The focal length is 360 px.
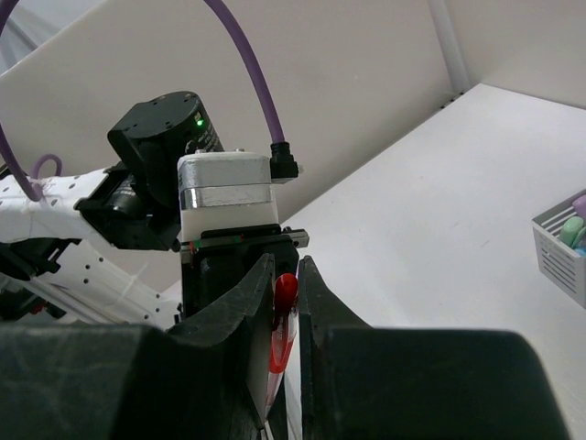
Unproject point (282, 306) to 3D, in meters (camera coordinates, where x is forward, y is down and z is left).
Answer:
(0.127, 0.031, 0.007)

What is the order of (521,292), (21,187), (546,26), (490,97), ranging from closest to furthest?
(21,187)
(521,292)
(546,26)
(490,97)

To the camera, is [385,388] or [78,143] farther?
[78,143]

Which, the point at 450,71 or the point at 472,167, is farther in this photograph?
the point at 450,71

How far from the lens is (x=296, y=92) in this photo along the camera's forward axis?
782 millimetres

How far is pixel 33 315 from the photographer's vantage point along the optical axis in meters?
1.201

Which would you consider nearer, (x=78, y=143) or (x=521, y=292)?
(x=521, y=292)

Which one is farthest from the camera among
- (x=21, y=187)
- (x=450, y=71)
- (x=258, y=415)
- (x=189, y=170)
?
(x=450, y=71)

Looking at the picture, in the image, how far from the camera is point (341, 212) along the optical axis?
0.786 meters

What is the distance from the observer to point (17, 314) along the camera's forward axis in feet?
3.950

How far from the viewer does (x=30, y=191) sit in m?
0.352

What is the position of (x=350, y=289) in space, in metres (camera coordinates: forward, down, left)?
(0.634, 0.126, -0.087)

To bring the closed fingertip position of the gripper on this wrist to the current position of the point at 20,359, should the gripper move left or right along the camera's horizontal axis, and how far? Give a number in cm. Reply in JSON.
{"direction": "left", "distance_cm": 1.9}

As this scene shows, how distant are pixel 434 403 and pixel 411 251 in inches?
24.49

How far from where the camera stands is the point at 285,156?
0.203 metres

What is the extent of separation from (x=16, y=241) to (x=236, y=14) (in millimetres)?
530

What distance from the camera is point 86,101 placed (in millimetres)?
641

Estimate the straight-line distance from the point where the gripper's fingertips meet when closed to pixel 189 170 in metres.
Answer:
0.068

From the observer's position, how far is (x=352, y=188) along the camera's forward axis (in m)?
0.826

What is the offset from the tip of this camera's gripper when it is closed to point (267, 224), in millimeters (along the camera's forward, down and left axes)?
(78, -15, 15)

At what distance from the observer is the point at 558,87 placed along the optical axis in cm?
66.8

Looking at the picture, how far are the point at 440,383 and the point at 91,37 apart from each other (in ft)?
2.464

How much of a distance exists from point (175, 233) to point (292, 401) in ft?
1.192

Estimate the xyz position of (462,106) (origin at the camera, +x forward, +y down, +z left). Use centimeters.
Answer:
(82.9, -25.7, -37.6)

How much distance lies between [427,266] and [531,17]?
0.476 metres

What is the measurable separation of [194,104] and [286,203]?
0.663 metres

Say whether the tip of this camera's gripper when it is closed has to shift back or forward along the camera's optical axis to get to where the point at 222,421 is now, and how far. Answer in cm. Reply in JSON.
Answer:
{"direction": "back", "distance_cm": 8.3}
